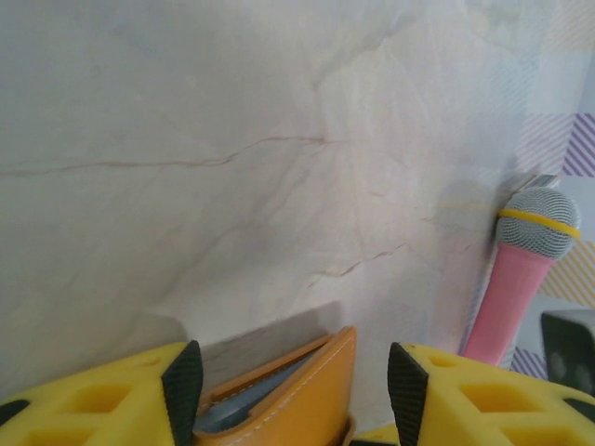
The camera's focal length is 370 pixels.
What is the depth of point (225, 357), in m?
0.105
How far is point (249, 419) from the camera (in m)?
0.092
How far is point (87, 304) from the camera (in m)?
0.074
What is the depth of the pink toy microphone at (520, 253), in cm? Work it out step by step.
True size ≈ 12.1 cm
Edges: (470, 333), (560, 192)
Size in pixels = √((560 − 470)² + (333 − 192)²) = 167 px
Distance from the camera = focal length × true size ÷ size in pixels = 370 × 12.1 ÷ 167 = 26.8 cm
